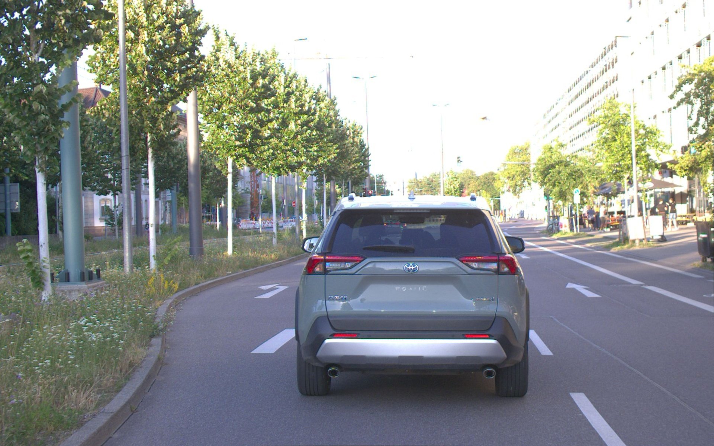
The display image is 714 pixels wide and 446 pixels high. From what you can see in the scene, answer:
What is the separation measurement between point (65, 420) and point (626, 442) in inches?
148

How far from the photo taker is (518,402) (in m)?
9.34

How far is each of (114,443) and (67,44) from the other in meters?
9.91

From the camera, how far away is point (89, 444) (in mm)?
7938

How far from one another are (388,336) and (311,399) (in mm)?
1036

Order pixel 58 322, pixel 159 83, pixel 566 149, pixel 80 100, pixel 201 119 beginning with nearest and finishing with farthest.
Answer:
pixel 58 322 < pixel 80 100 < pixel 159 83 < pixel 201 119 < pixel 566 149

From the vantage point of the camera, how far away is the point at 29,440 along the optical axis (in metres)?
7.86

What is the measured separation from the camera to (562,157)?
260ft

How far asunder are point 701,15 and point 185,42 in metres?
52.2

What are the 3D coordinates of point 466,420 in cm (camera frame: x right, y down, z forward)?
(83, 149, 946)

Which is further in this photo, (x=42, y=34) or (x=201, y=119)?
(x=201, y=119)

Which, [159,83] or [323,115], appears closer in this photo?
[159,83]

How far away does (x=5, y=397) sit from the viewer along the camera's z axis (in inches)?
351

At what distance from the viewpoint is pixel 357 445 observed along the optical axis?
28.0 feet

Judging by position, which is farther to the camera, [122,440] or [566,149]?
[566,149]

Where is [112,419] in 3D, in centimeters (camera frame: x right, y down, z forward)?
(-171, 141, 899)

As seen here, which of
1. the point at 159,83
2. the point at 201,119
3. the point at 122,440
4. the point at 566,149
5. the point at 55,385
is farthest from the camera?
the point at 566,149

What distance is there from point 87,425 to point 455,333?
257 centimetres

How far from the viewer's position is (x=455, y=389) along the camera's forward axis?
29.2 ft

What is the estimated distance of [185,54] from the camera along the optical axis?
2731 centimetres

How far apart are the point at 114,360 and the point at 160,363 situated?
140cm

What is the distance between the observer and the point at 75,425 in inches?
326

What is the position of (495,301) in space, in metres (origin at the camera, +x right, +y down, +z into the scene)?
(0.98, 0.58, 8.89)
